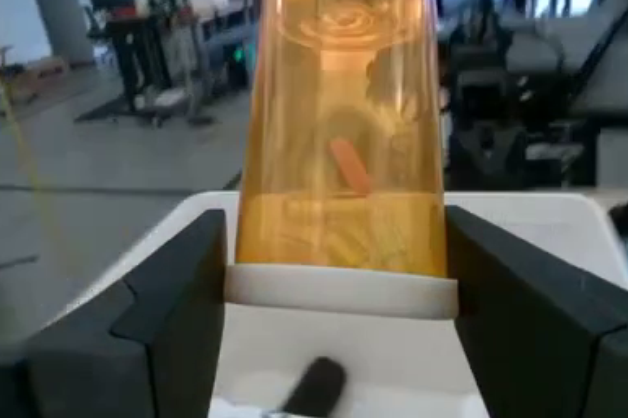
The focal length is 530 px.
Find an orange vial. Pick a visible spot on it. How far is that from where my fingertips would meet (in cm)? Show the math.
Where the fingertips would meet: pixel (328, 227), depth ≈ 11.0 cm
Orange vial: pixel (342, 174), depth ≈ 9.9 cm
Ahead = object depth - fingertip depth = 9.9 - 11.0 = -1.1 cm
Right of the fingertips ≈ 0.2 cm
Down from the fingertips ≈ -1.2 cm
Total distance = √(ahead² + right² + down²) = √((-1.1)² + 0.2² + (-1.2)²) = 1.6 cm
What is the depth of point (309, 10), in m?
0.113
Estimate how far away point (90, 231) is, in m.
2.565
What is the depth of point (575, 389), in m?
0.063
